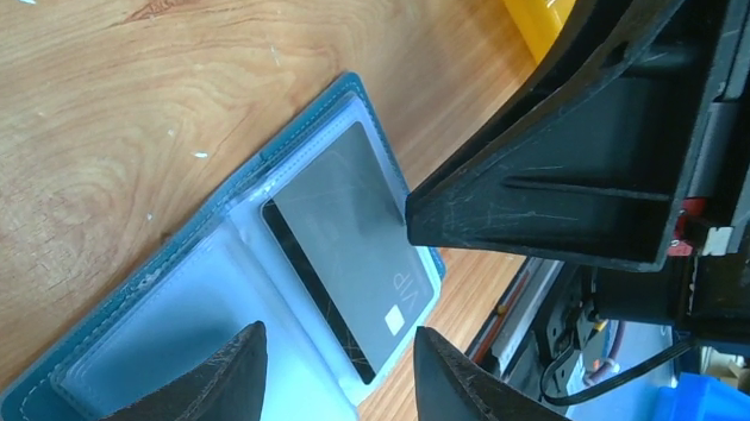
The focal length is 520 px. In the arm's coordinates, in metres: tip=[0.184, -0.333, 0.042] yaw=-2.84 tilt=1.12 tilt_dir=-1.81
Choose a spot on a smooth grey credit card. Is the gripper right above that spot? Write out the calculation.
Smooth grey credit card: pixel (333, 218)
Where the gripper would land: (284, 330)
Gap right in the picture ≈ 0.018 m
Gap up in the picture ≈ 0.037 m
Picture right, in the arm's axes = (cos(yaw), sin(yaw)) = (cos(-2.84), sin(-2.84)) = (-0.955, -0.297)
Picture up, in the arm's axes = (-sin(yaw), cos(yaw)) = (0.297, -0.955)
Move = gap right × picture right + gap up × picture up = 0.018 × (-0.955, -0.297) + 0.037 × (0.297, -0.955) = (-0.006, -0.041) m
New position = tip + move = (0.184, -0.333) + (-0.006, -0.041) = (0.178, -0.374) m
Length of the move = √((-0.006)² + (-0.041)²) = 0.041 m
Lined up (within 0.02 m)? 0.041 ≥ 0.02, so no
